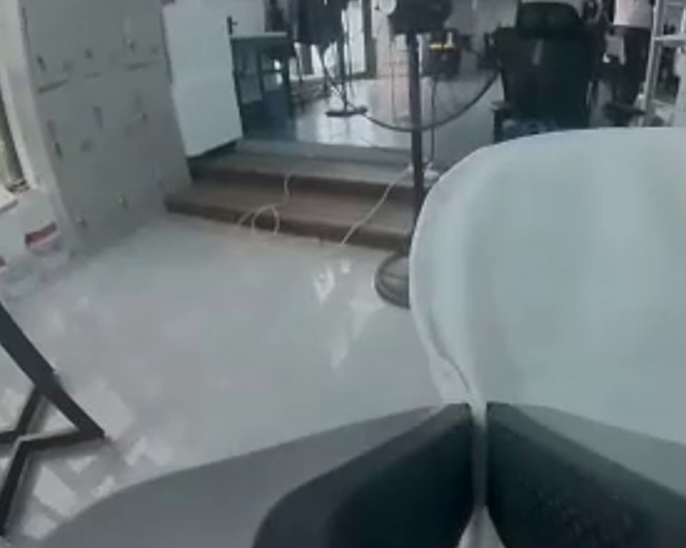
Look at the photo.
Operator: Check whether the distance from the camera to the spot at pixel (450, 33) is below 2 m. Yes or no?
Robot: Yes
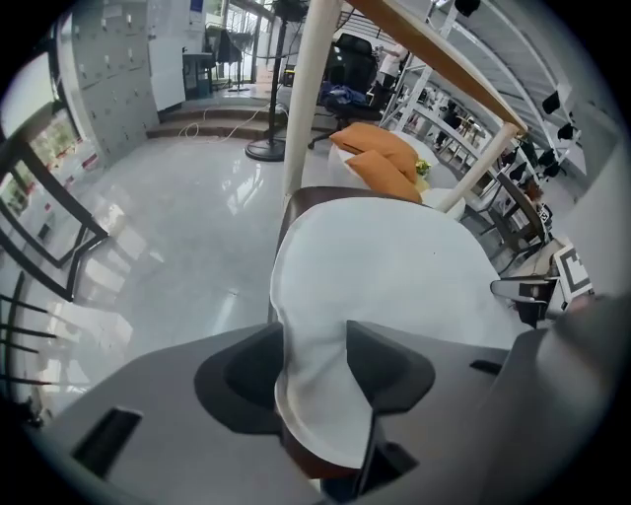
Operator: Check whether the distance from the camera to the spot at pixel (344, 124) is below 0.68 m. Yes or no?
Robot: No
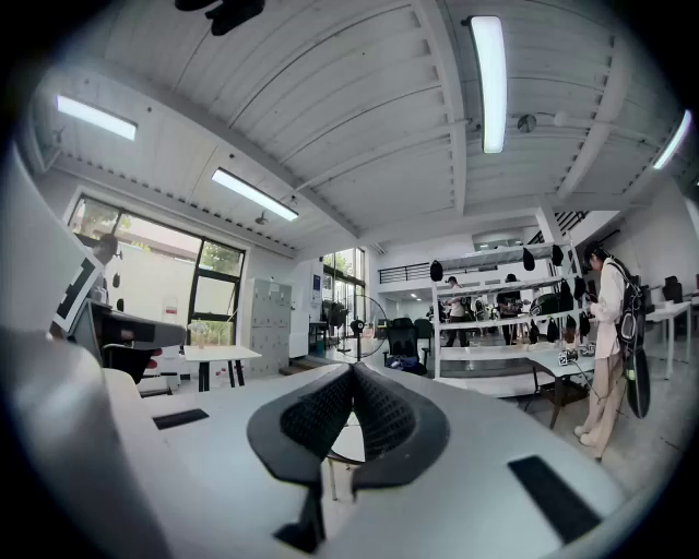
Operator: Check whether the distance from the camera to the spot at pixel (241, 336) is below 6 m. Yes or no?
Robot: Yes
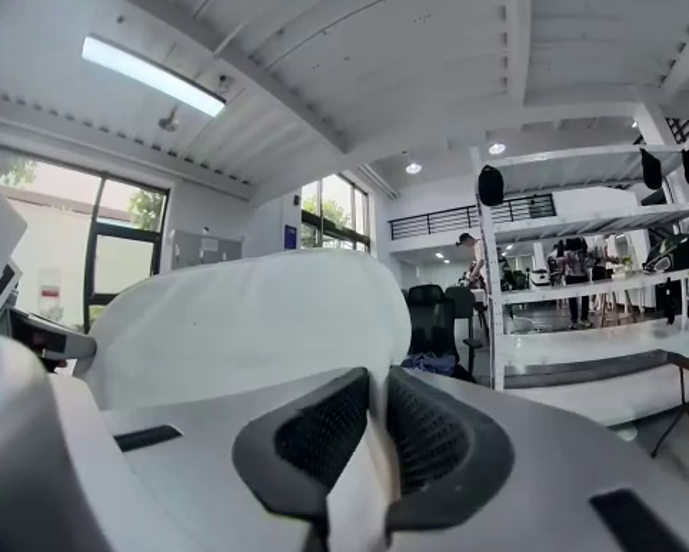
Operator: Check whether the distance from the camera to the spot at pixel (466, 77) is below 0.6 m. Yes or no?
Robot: No
